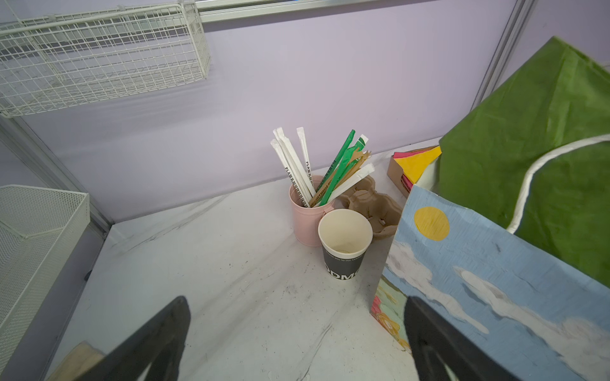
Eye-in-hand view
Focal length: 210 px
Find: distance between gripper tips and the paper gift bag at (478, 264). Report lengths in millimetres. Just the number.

161

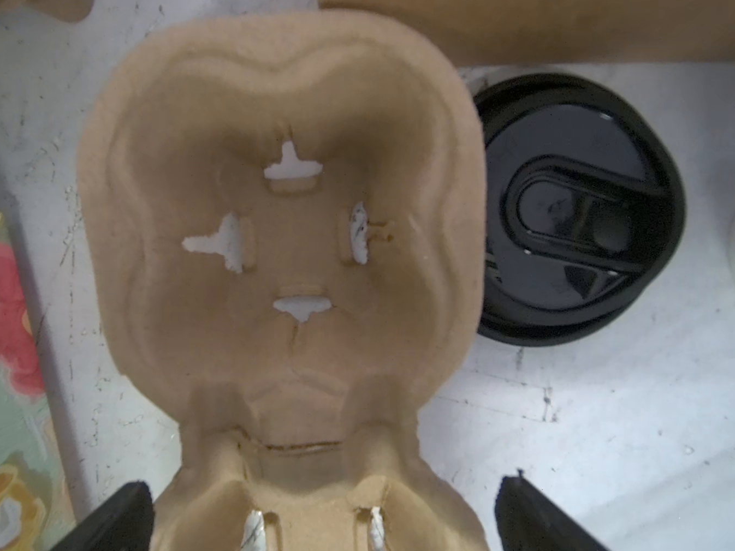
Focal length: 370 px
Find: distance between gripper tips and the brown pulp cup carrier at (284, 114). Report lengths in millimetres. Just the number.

99

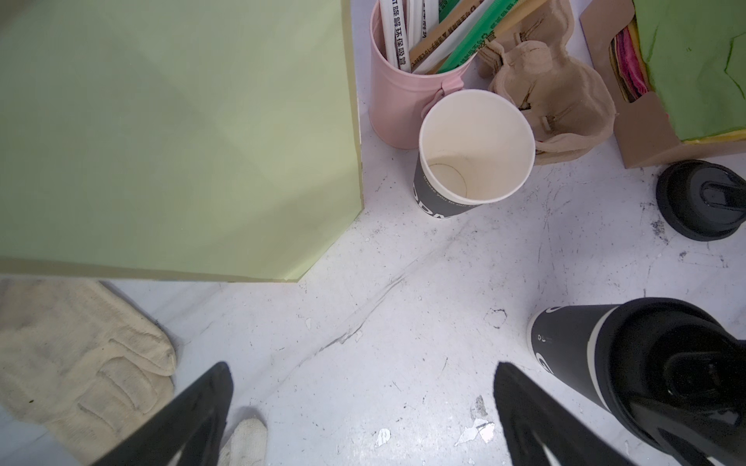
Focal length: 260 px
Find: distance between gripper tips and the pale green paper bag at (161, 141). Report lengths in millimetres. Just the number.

93

